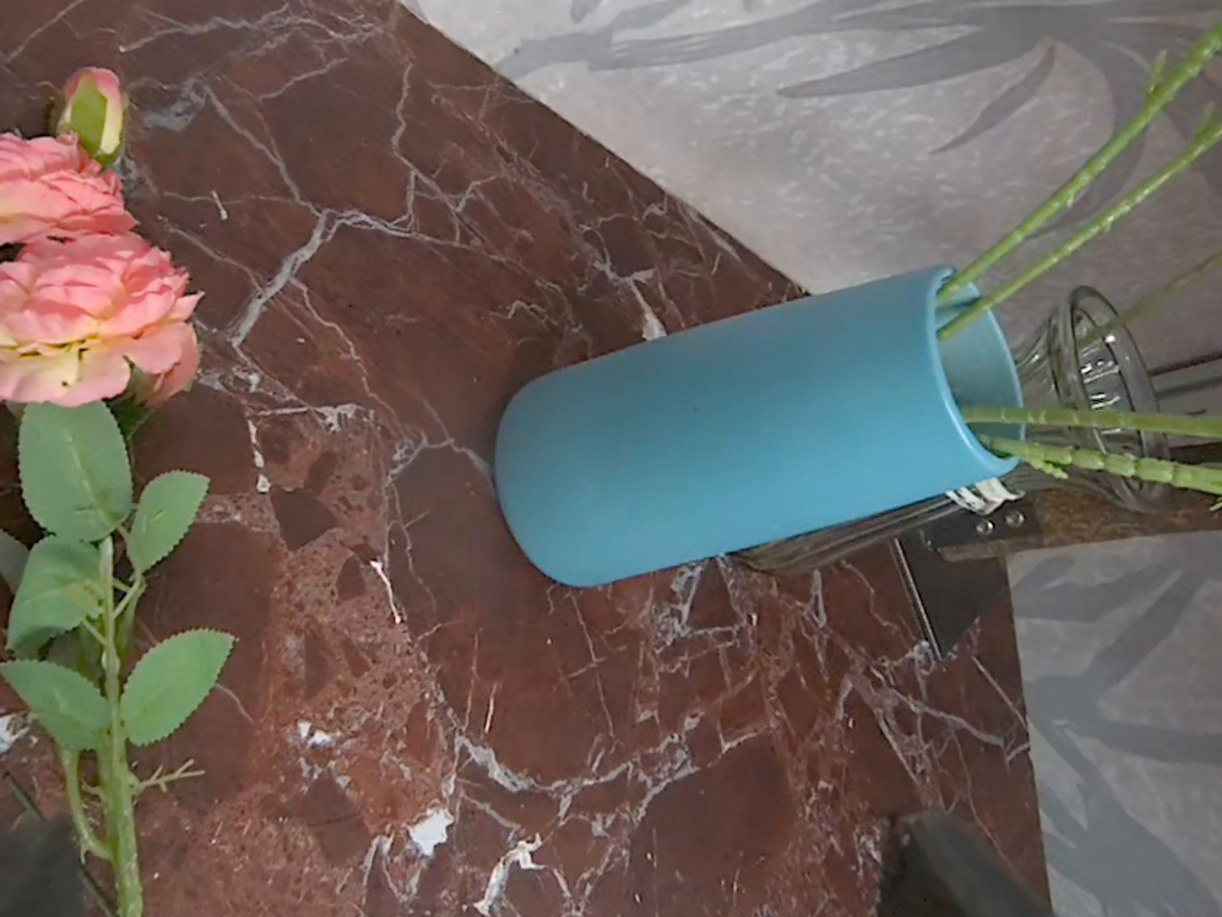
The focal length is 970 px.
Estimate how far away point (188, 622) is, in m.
0.358
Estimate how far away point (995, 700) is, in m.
0.733
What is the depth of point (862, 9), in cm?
53.8
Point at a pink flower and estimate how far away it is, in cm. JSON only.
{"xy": [68, 315], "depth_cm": 29.2}
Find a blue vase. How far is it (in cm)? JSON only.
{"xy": [753, 429], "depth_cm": 36.8}
